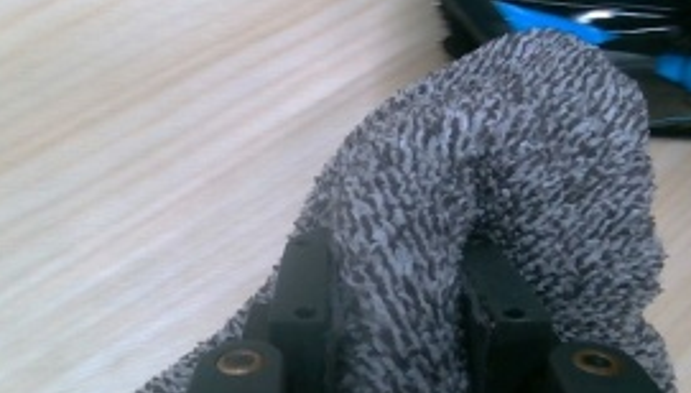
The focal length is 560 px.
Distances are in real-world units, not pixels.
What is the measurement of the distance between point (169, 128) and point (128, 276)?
0.126ft

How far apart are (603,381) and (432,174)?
3.4 centimetres

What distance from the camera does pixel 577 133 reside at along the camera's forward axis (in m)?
0.08

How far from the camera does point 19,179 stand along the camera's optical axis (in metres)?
0.13

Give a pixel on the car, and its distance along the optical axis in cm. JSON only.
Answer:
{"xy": [671, 21], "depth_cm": 13.4}

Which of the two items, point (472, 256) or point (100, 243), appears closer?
point (472, 256)

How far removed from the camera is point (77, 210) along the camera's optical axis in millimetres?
128

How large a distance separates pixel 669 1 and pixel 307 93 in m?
0.09

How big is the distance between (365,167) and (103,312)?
7.4 centimetres

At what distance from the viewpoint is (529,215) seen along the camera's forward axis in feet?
0.27

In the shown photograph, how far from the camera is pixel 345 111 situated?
147mm

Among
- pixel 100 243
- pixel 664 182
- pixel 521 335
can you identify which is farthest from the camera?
pixel 664 182

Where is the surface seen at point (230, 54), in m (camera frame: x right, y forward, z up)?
(-0.030, 0.149, 0.037)

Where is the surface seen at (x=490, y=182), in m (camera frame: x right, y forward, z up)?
(0.021, 0.082, 0.002)

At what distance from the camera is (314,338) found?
70mm

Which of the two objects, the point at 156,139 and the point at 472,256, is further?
the point at 156,139

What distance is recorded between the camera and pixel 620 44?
0.13 metres

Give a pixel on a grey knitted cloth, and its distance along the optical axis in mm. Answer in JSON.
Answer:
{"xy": [508, 177], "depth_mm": 81}

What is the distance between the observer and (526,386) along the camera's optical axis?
0.07m
